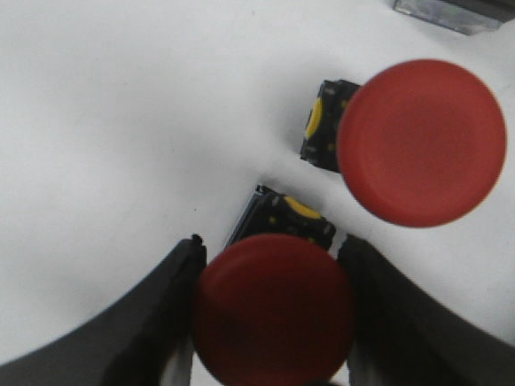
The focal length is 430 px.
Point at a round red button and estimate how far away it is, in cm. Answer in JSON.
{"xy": [423, 132], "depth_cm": 9.6}
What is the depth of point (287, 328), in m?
0.099
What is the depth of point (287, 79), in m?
0.168
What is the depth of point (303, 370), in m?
0.100
